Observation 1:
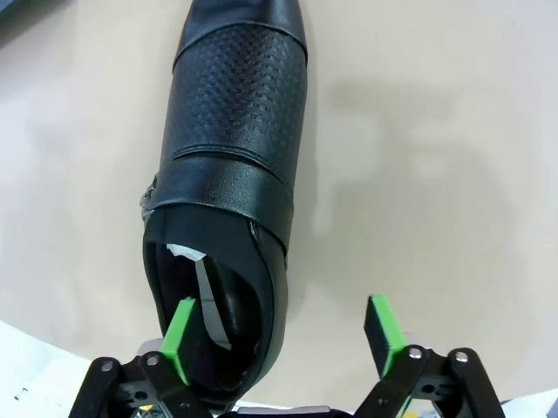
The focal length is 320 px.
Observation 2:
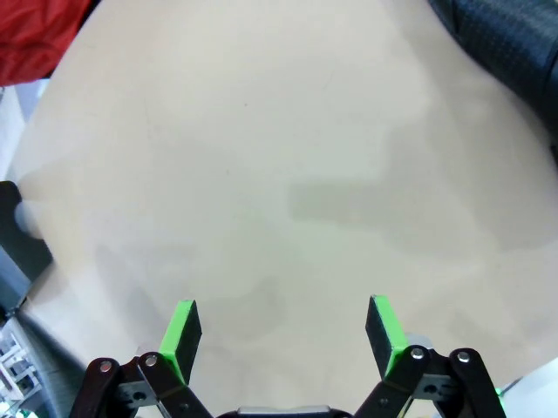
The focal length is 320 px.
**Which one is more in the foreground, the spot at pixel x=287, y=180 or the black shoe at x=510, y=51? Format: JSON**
{"result": "black shoe at x=510, y=51"}

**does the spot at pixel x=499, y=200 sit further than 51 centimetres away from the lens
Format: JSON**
{"result": false}

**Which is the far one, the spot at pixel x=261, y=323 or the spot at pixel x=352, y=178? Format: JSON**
{"result": "spot at pixel x=261, y=323"}

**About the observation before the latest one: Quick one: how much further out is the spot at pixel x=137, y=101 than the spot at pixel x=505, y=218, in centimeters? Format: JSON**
{"result_cm": 2.8}

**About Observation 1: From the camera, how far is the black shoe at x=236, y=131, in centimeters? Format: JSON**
{"result_cm": 13.4}

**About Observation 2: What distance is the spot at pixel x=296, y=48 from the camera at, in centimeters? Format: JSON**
{"result_cm": 22.3}

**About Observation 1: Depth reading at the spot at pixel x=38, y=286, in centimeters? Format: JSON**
{"result_cm": 30.1}

